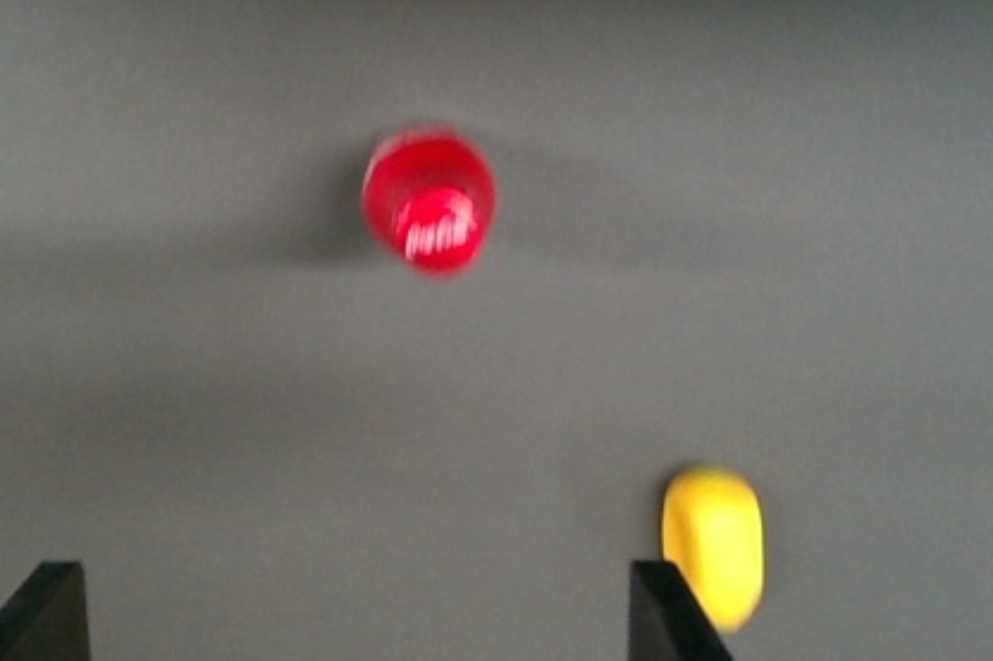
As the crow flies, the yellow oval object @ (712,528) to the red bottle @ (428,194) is 27.0 cm.
